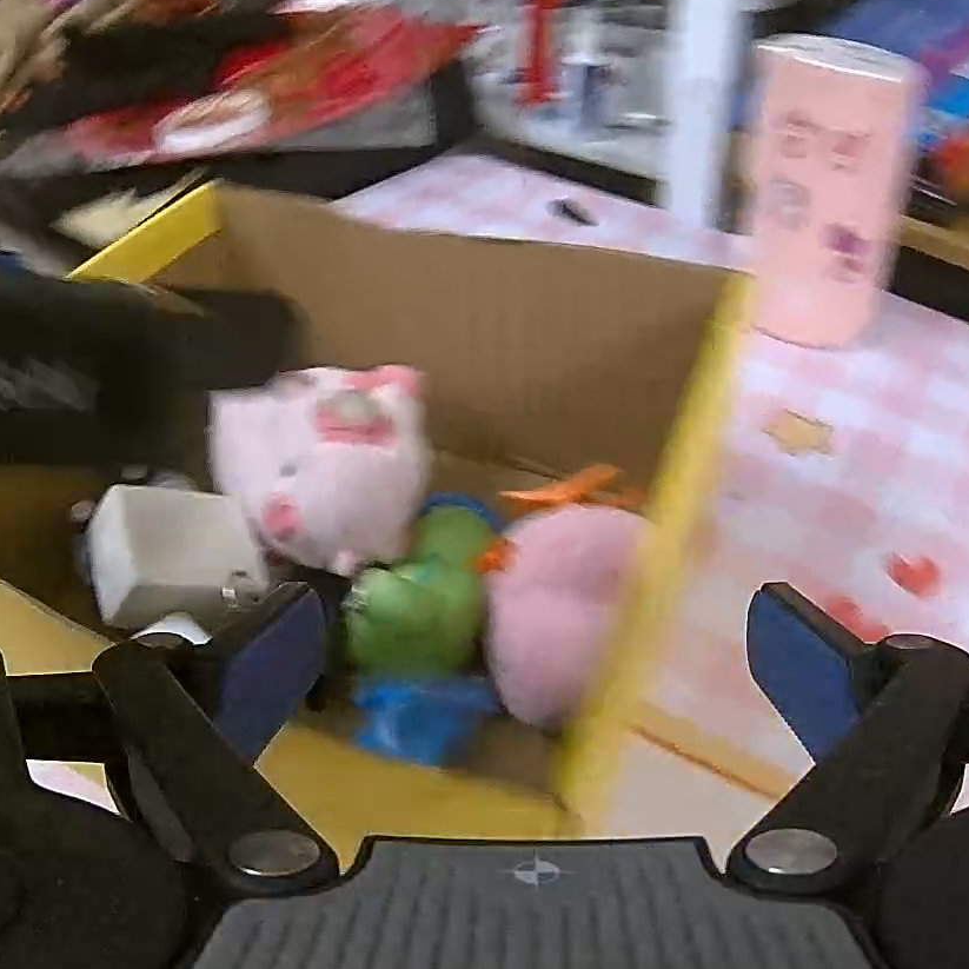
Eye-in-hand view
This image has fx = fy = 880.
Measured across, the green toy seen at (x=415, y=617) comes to 4.2 centimetres.
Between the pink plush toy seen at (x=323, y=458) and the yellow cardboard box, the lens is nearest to the pink plush toy.
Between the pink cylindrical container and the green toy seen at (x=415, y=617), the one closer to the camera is the green toy.
